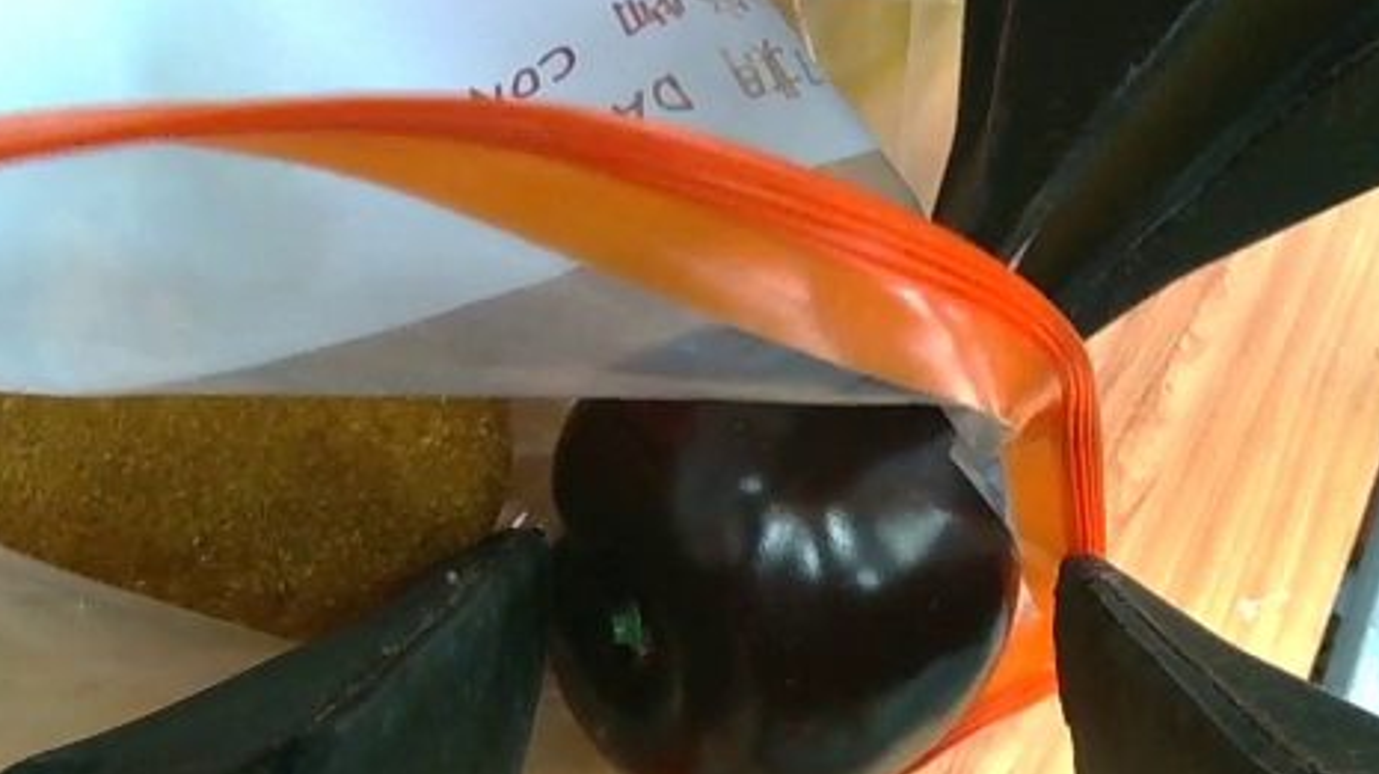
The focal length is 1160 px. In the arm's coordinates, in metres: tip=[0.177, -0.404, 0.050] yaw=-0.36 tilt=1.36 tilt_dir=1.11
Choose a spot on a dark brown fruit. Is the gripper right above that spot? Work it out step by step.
Dark brown fruit: at (781, 573)
Spot straight below the gripper: (798, 572)
Offset right in the picture ≈ -0.013 m
Offset up in the picture ≈ -0.010 m
Picture right, in the arm's axes = (cos(yaw), sin(yaw)) = (cos(-0.36), sin(-0.36)) = (0.936, -0.352)
Picture up, in the arm's axes = (-sin(yaw), cos(yaw)) = (0.352, 0.936)
Move = offset right · picture right + offset up · picture up = -0.013 · (0.936, -0.352) + (-0.010) · (0.352, 0.936) = (-0.016, -0.005) m
New position = tip + move = (0.177, -0.404) + (-0.016, -0.005) = (0.161, -0.409) m
Distance to move = √((-0.016)² + (-0.005)²) = 0.017 m
Lined up (within 0.02 m)? 0.017 < 0.02, so yes
